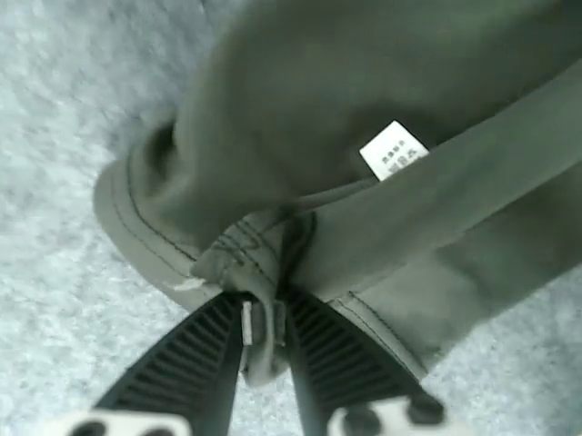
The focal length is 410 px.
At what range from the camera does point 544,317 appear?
0.19 m

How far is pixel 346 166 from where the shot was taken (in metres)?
0.15

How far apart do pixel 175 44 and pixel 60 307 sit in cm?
12.2

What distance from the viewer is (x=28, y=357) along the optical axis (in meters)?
0.19

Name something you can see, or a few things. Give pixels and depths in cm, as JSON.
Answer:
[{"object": "green shirt", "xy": [364, 108], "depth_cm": 14.3}, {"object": "white label", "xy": [394, 151], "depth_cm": 14.6}]

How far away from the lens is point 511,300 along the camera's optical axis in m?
0.17

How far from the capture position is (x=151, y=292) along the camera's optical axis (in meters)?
0.18

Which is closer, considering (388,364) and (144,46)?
(388,364)

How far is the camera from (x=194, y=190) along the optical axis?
5.79 inches

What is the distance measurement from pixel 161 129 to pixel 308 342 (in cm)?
9.2

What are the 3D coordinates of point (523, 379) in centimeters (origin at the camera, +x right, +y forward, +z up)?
(11.7, 20.6, -8.0)

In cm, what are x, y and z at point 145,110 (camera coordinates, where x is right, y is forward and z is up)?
(-5.2, 14.9, 3.9)

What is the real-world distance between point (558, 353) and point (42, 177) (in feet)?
0.80

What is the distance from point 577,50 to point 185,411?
0.16 meters

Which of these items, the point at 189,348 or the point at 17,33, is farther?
the point at 17,33

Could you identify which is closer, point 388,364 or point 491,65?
point 388,364

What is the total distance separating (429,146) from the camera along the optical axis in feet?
0.49

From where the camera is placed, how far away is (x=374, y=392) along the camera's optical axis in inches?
3.31
